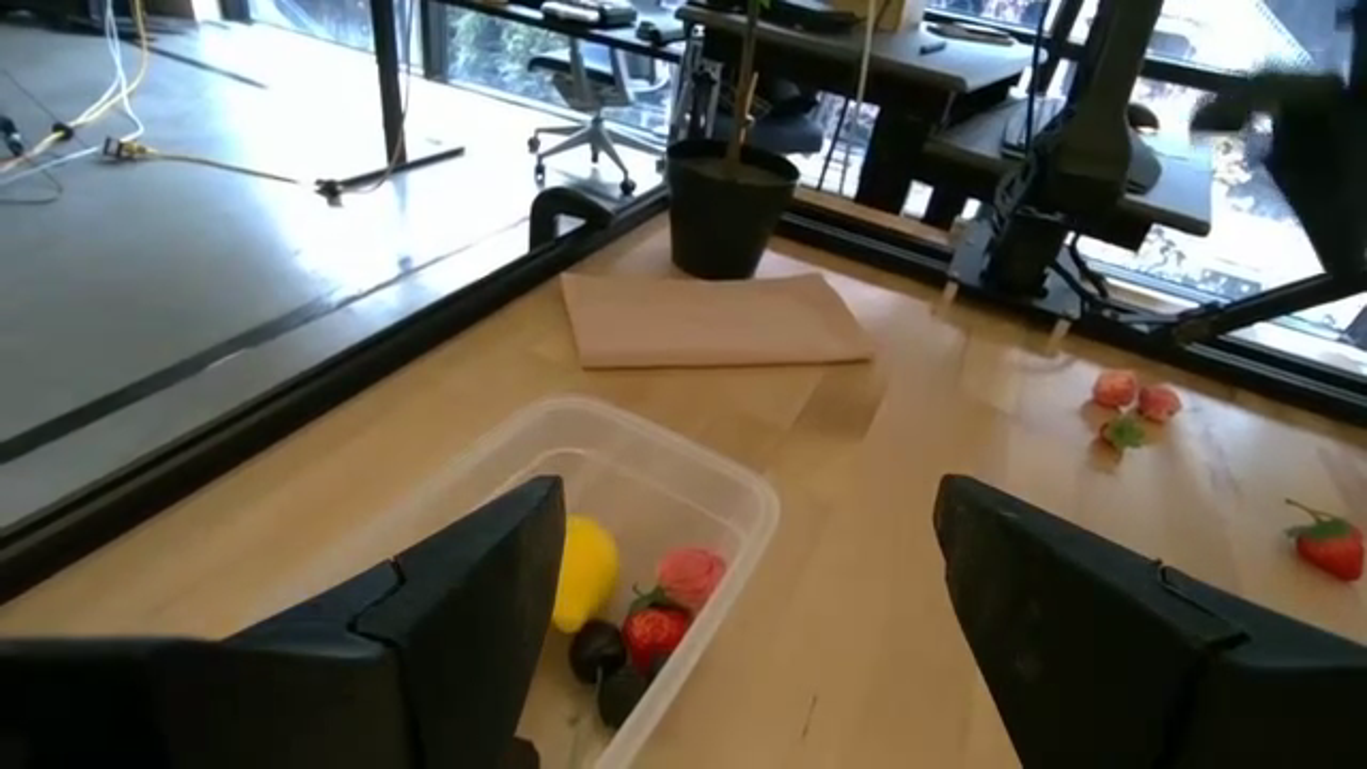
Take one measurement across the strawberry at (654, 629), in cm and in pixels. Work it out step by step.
Real size ≈ 2.6 cm
Edges: (628, 654), (677, 609)
Size in the image = sqrt((677 - 628)^2 + (654 - 609)^2) = 67 px
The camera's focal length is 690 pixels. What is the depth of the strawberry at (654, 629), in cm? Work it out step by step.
Distance = focal length * real size / size in the image = 690 * 2.6 / 67 = 26.8 cm
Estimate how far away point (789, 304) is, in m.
0.583
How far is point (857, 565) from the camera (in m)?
0.375
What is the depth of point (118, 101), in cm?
268.0
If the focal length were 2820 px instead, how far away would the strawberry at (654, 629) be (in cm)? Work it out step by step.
Distance = focal length * real size / size in the image = 2820 * 2.6 / 67 = 109.4 cm
